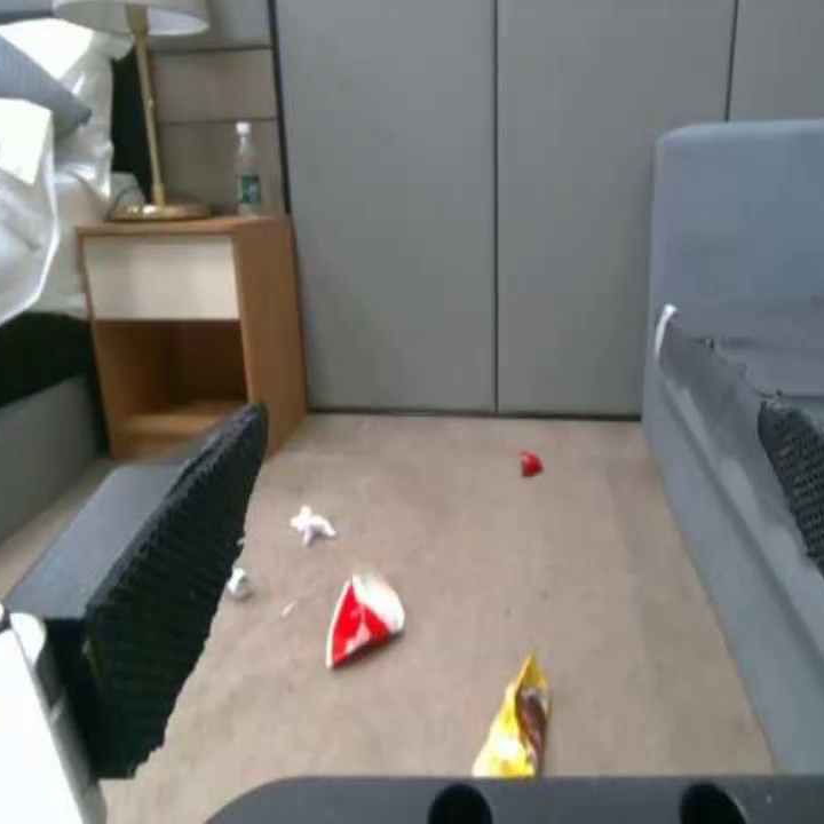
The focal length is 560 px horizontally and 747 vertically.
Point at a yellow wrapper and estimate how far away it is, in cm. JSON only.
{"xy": [517, 722], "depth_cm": 65.0}
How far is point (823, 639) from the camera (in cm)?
51.0
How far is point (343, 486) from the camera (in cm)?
118.4
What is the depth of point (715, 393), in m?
0.776
